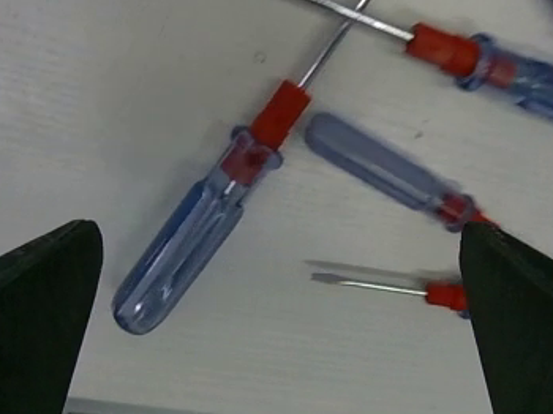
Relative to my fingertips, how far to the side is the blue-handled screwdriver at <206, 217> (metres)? 0.03 left
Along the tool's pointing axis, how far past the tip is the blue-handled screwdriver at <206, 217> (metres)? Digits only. 0.04
